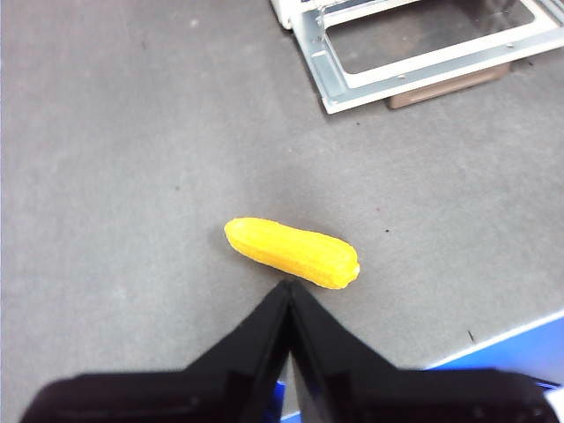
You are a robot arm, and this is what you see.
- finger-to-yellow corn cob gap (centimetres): 22.4
